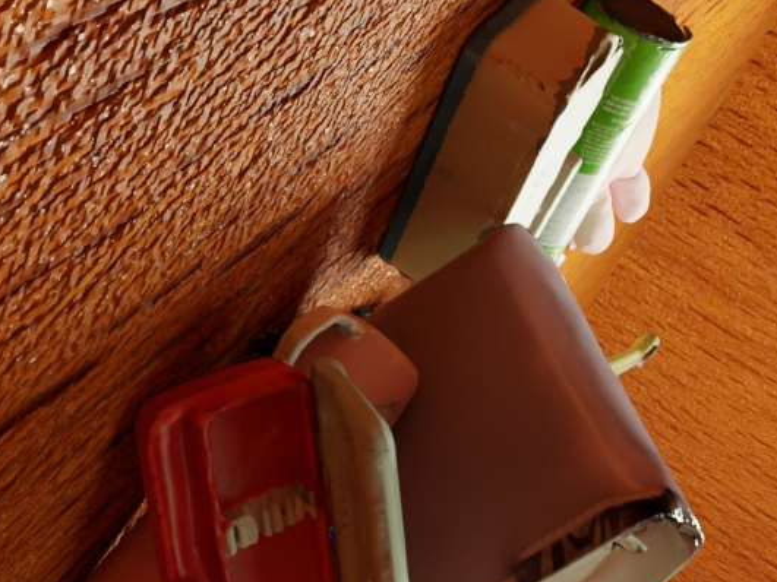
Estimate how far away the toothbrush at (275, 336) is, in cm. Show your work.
Edges: (248, 349), (372, 305)
Real span parallel to the image plane ~ 7.0 cm
Span in pixels = sqrt((372 - 248)**2 + (349 - 305)**2) = 132 px
Focal length ~ 1340 px
Distance from the camera = focal length * real span / span in pixels = 1340 * 7.0 / 132 = 71.1 cm
